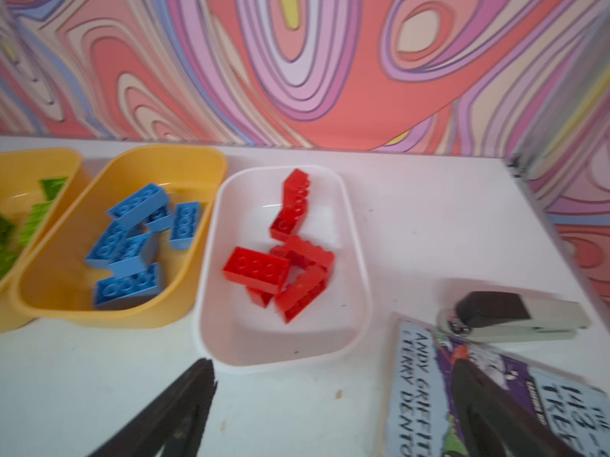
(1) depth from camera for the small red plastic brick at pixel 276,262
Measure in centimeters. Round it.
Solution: Depth: 28 centimeters.
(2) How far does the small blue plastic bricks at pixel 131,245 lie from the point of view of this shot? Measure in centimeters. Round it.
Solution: Around 31 centimeters.
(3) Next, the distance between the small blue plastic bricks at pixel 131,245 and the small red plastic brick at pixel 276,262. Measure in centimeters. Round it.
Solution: Somewhere around 19 centimeters.
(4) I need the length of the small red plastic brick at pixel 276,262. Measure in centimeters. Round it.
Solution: Roughly 7 centimeters at its longest.
